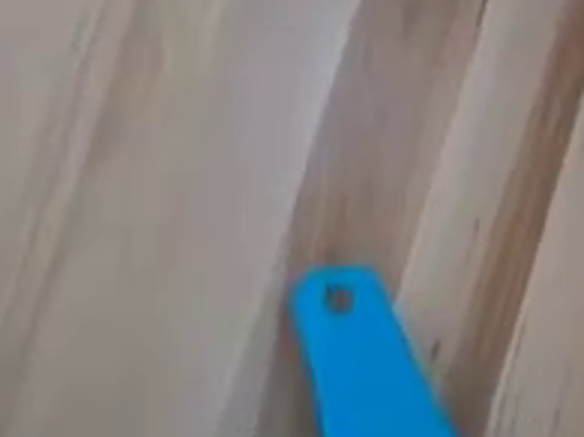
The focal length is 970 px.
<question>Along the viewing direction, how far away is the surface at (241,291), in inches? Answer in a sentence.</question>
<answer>The surface at (241,291) sits 13.0 in from the camera.</answer>
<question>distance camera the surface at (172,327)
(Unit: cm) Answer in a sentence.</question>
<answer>Seen from the camera, the surface at (172,327) lies at a depth of 32.3 cm.</answer>
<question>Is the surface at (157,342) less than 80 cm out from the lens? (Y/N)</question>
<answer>Y</answer>
